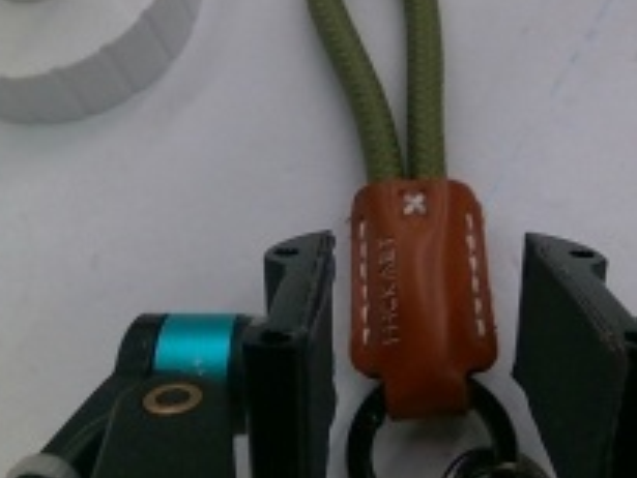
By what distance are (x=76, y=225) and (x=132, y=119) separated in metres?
0.024

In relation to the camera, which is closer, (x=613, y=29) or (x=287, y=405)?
(x=287, y=405)

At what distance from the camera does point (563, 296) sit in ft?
0.266

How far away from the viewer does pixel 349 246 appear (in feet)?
0.419

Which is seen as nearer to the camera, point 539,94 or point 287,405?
point 287,405

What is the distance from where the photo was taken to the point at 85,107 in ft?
0.461

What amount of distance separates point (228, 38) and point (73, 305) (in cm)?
6.3

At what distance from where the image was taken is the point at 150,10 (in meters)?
0.135

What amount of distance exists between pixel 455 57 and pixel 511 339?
2.35 inches

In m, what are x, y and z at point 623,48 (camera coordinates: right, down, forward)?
(0.063, -0.040, 0.136)

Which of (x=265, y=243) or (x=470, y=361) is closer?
(x=470, y=361)

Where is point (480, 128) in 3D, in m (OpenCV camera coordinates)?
(0.032, -0.022, 0.133)

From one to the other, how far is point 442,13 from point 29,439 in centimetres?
11.6

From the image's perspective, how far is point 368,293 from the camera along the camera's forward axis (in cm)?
11.3

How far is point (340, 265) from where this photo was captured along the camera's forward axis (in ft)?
0.415

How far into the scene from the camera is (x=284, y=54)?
143 millimetres

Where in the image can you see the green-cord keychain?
(411, 290)

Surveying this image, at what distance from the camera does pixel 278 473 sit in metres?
0.074
